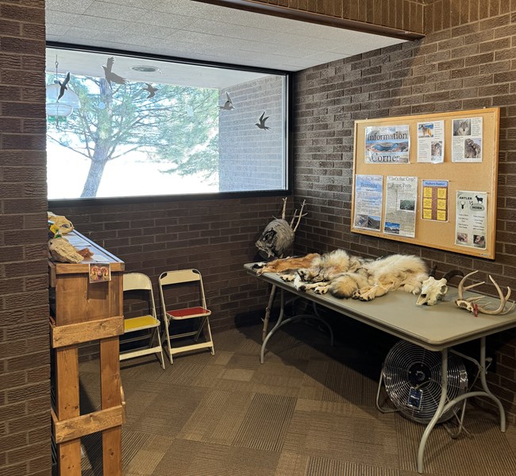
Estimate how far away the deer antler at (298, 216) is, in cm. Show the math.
Edges: (305, 199), (293, 232)
Physical size ≈ 37.3 cm
Apparent size = √((305 - 293)² + (232 - 199)²) = 35 px
Focal length ≈ 510 px
Distance from the camera = focal length · physical size / apparent size = 510 · 37.3 / 35 = 543.5 cm
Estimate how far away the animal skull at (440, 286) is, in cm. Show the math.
Edges: (452, 269), (421, 305)
Physical size ≈ 31.2 cm
Apparent size = √((452 - 421)² + (305 - 269)²) = 48 px
Distance from the camera = focal length · physical size / apparent size = 510 · 31.2 / 48 = 331.5 cm
